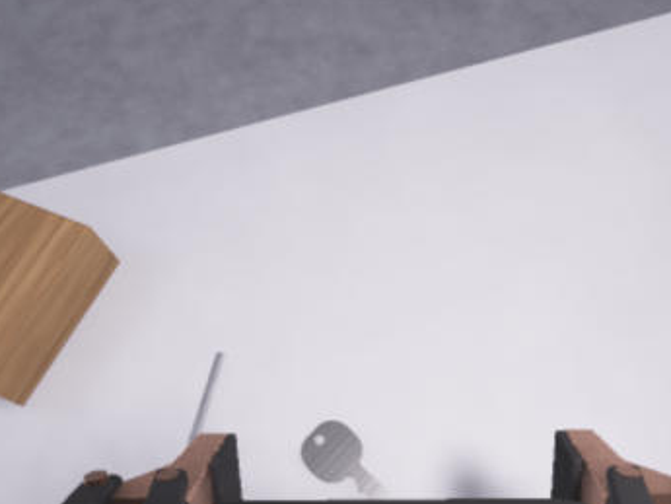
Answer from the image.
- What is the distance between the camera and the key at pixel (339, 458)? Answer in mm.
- Roughly 214 mm from the viewpoint.
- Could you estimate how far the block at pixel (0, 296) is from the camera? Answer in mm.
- 229 mm or so.
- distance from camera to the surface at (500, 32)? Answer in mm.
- Depth: 1449 mm.
